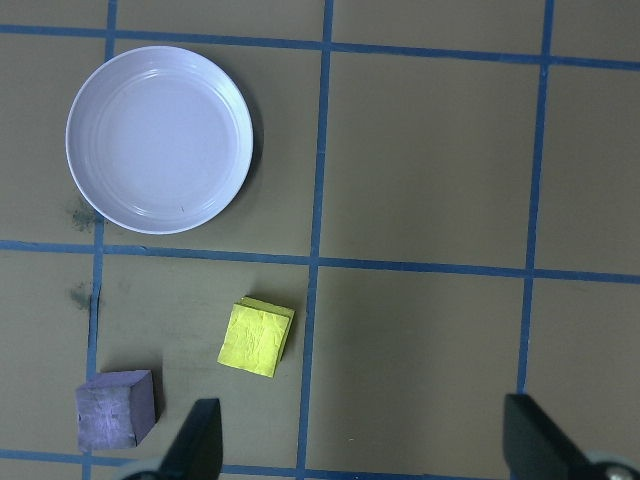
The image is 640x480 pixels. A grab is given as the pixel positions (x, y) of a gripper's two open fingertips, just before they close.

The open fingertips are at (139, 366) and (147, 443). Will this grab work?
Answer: Yes

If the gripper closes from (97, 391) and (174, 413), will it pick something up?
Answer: No

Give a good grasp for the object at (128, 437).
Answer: [[81, 380], [156, 403]]

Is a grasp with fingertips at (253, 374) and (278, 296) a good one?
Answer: Yes

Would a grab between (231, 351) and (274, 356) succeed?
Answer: No

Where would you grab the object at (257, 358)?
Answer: [[222, 323], [295, 343]]

